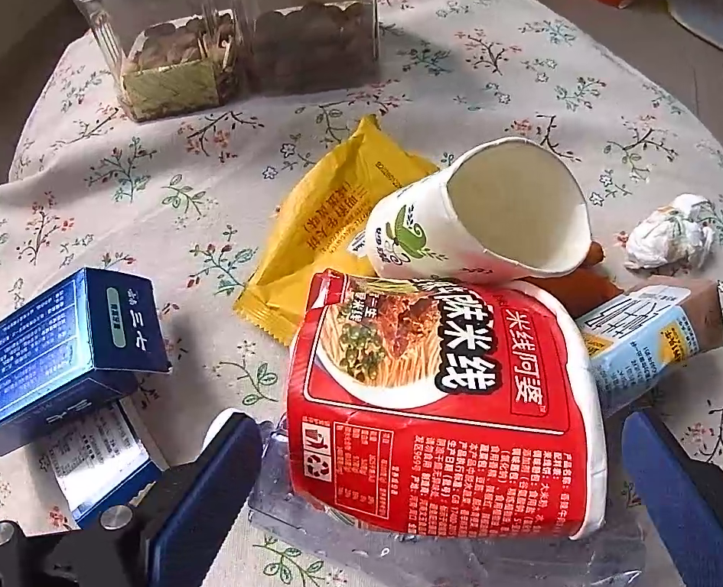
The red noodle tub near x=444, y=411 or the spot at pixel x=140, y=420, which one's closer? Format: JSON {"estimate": "red noodle tub near x=444, y=411"}
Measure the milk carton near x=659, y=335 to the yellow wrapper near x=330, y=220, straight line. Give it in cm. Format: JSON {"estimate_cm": 16}
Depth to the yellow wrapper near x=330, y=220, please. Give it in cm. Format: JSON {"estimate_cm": 24}
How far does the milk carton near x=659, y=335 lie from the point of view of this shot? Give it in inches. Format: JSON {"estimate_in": 6}
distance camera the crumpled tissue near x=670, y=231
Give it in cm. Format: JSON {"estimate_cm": 22}
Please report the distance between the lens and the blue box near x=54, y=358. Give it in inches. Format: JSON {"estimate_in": 7}
